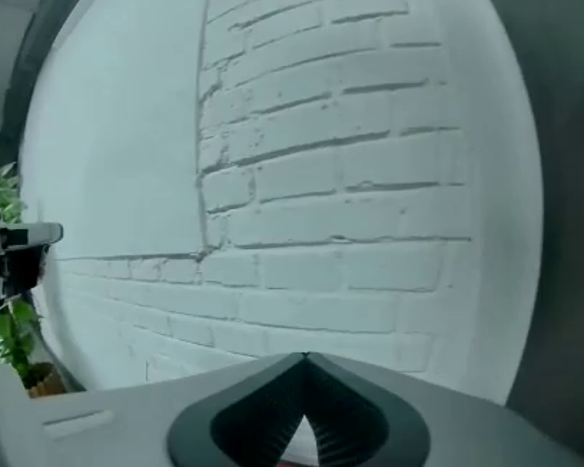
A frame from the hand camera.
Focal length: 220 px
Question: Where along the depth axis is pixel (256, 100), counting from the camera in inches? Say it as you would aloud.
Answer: Twelve inches.

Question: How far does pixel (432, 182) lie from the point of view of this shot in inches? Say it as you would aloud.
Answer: Ten inches.

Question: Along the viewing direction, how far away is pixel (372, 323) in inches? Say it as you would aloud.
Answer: Eleven inches.

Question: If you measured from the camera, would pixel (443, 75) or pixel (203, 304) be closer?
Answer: Pixel (443, 75).

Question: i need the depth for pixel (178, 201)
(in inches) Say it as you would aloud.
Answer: Fourteen inches.

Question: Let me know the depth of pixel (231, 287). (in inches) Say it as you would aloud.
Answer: Fourteen inches.

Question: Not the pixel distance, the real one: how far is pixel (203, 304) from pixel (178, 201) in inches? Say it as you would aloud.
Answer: Eight inches.

